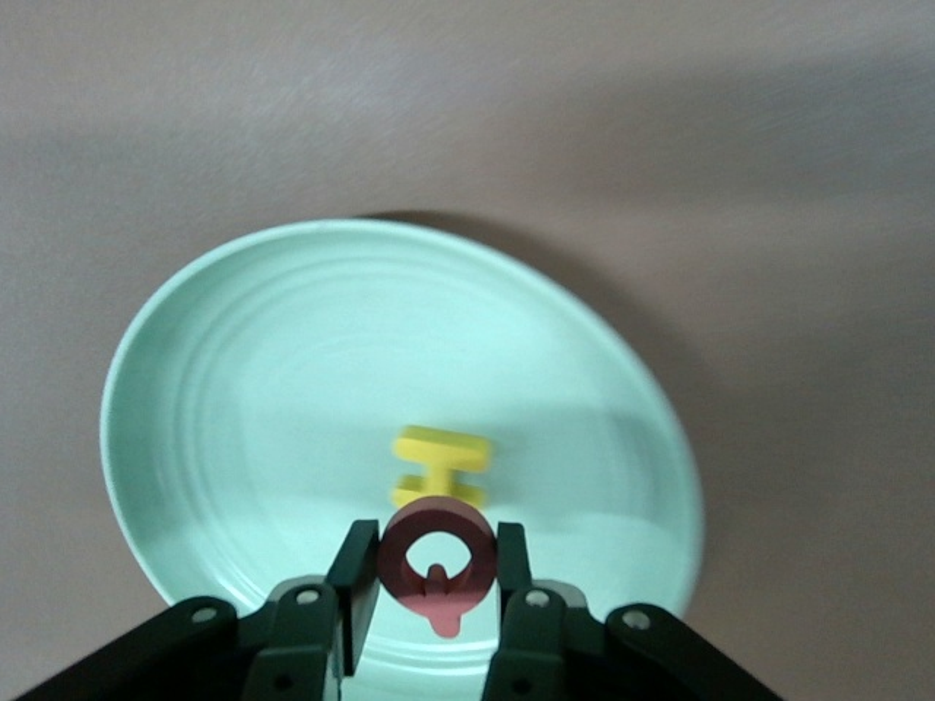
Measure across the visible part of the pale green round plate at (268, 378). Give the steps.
Real span: about 18.2 cm
Opposite edges: (103, 413), (675, 420)
Span in pixels = sqrt((675 - 103)^2 + (420 - 413)^2) = 572 px
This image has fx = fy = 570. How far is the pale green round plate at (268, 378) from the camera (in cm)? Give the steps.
Distance from the camera = focal length * real span / span in pixels = 570 * 18.2 / 572 = 18.1 cm
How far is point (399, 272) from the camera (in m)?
0.168
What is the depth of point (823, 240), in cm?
15.8
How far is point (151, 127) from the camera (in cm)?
17.7
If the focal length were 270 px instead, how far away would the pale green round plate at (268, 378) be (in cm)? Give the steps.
Distance from the camera = focal length * real span / span in pixels = 270 * 18.2 / 572 = 8.6 cm
